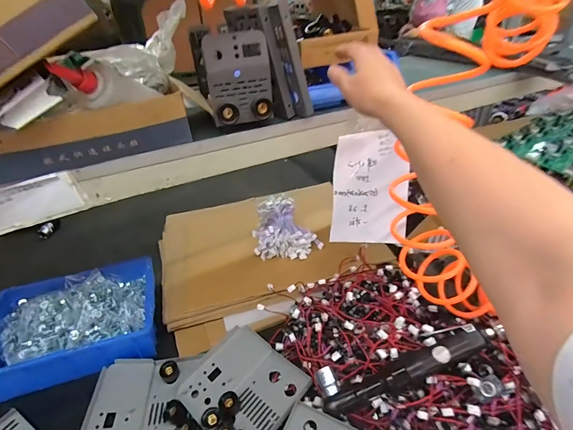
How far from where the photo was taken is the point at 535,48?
43.8cm

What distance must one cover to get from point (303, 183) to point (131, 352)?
2.511 feet

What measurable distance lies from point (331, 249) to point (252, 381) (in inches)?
13.30

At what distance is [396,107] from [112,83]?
1.027ft

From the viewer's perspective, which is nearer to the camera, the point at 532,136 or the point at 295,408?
the point at 295,408

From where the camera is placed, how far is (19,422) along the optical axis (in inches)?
18.98

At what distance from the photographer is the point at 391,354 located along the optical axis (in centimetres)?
49.1

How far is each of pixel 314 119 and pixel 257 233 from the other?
12.41 inches

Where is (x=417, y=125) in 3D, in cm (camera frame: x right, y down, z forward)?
(11.6, -7.9, 28.5)

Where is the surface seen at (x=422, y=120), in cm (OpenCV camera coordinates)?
(11.8, -8.2, 28.1)

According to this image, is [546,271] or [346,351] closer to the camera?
[546,271]

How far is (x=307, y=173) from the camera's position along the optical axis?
45.56 inches

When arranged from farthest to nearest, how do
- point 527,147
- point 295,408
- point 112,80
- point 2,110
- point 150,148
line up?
point 527,147 > point 295,408 > point 150,148 > point 112,80 > point 2,110

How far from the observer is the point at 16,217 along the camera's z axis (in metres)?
0.39

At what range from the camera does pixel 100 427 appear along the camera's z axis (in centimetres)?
47.9

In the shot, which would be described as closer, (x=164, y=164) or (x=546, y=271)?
(x=546, y=271)

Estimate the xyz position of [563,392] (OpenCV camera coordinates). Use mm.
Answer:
(145, 93, 168)

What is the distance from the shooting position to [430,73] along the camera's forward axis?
736 millimetres

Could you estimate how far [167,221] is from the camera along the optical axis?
899 millimetres

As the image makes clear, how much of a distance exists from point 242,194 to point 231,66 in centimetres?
69.0

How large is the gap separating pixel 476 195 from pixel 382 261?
535 millimetres

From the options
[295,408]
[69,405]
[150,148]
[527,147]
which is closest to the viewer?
[150,148]

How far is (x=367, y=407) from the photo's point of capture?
1.553ft
